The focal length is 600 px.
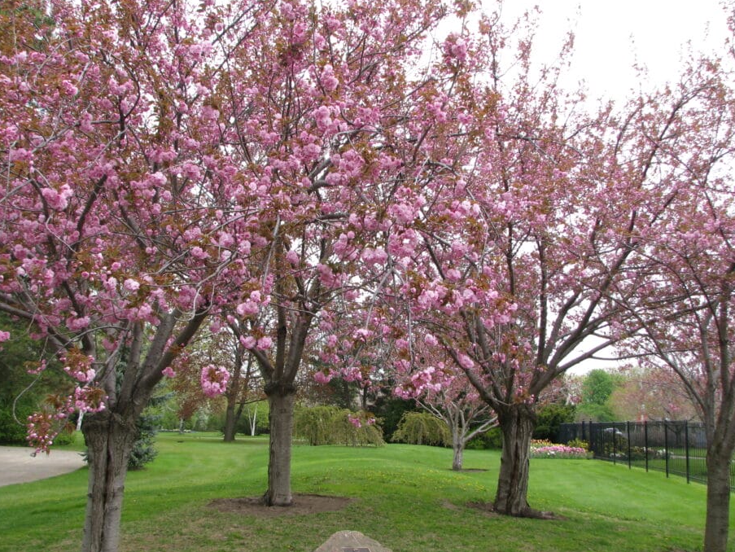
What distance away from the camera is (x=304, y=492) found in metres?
10.7

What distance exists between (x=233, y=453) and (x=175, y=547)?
53.7 ft

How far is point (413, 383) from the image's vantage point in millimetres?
4074

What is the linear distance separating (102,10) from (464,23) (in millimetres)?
3264

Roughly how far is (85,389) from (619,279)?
7521 millimetres

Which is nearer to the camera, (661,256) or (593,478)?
(661,256)

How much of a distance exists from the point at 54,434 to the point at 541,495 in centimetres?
1079

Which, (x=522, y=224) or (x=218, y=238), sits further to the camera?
(x=522, y=224)

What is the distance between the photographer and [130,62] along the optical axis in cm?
518

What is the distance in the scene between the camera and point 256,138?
6.39 metres

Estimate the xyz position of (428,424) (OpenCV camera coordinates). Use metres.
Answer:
(2.60, 6.33, 25.71)

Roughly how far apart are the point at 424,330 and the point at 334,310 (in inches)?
79.4

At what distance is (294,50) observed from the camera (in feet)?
18.7

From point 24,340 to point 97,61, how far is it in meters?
8.18

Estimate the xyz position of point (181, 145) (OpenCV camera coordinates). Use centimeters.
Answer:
(-172, -121, 562)

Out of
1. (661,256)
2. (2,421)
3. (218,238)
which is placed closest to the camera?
(218,238)

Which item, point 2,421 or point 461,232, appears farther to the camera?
point 2,421

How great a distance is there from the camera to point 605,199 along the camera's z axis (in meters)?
8.34

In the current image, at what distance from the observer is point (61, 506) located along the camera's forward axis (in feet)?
31.7

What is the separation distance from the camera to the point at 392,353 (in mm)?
4693

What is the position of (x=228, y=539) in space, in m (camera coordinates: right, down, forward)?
(-1.64, 3.11, 7.14)

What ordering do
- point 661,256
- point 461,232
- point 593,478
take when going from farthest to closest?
1. point 593,478
2. point 661,256
3. point 461,232

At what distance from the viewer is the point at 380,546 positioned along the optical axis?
6089 millimetres
